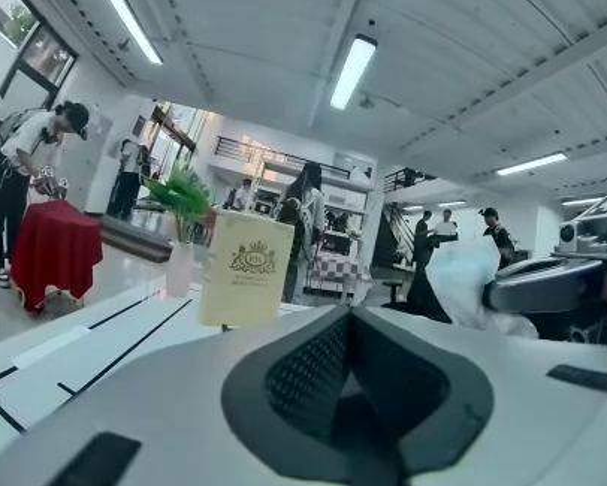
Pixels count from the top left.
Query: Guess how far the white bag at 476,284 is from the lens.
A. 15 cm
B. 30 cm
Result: A.
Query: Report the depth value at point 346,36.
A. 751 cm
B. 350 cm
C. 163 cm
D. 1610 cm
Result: C.
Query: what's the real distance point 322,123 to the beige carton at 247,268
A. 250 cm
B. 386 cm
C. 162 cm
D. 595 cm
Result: B.
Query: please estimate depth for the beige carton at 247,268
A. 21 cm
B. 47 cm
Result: B.
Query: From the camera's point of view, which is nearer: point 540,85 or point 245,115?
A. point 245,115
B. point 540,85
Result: B.
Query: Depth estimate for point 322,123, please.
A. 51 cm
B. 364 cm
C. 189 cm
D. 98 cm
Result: B.
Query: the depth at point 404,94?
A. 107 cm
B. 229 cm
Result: B.
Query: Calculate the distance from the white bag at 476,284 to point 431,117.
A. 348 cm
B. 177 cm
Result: A.
